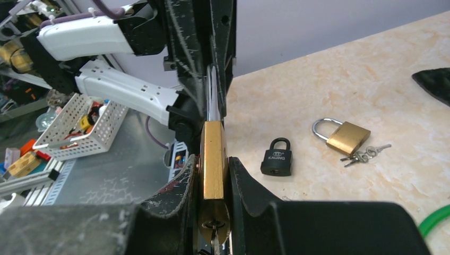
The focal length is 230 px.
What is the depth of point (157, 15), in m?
0.304
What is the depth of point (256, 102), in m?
0.610
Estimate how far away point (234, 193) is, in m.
0.088
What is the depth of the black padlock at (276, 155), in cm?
42.7
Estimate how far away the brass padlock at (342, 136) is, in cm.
45.1
